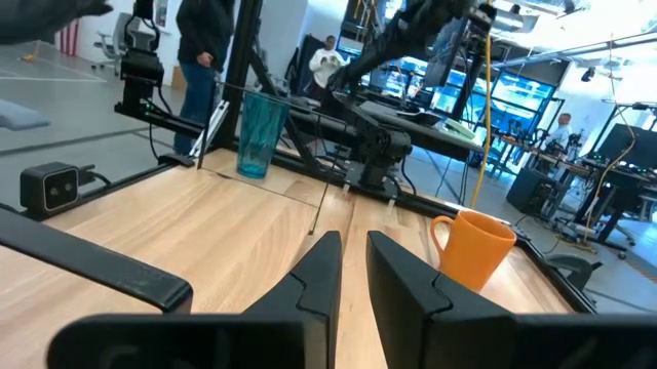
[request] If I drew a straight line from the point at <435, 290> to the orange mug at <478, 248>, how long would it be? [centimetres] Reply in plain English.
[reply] I'd say 45.5 cm.
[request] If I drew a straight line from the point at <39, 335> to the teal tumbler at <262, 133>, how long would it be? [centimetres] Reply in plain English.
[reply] I'd say 44.9 cm.
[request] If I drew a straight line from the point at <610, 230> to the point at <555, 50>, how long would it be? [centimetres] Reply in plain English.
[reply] I'd say 256.7 cm.
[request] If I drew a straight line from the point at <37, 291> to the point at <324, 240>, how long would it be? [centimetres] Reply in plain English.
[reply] I'd say 29.2 cm.
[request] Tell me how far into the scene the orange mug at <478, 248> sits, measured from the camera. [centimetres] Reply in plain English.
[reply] That's 47.2 cm.
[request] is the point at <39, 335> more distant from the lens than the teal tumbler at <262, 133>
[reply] no
